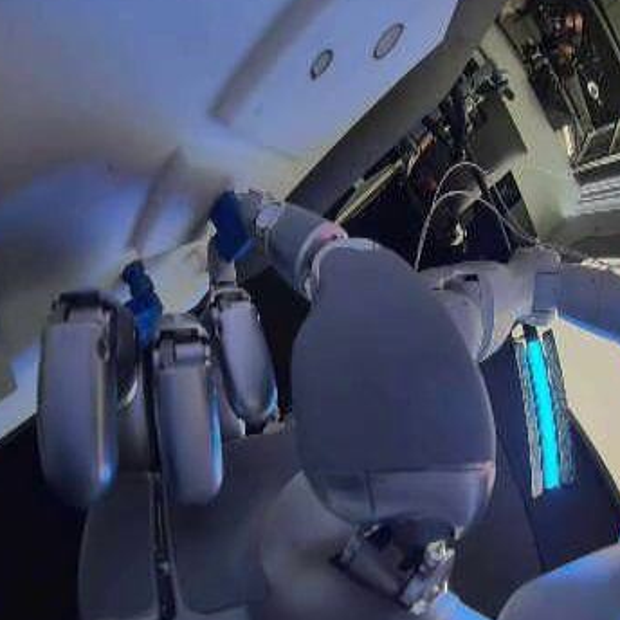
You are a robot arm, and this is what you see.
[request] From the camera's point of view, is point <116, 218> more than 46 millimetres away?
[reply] yes
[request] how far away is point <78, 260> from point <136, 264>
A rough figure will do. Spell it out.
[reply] forty-two millimetres
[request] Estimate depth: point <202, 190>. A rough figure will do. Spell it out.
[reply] one hundred four millimetres
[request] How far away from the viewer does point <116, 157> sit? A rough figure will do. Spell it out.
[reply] fifty-five millimetres
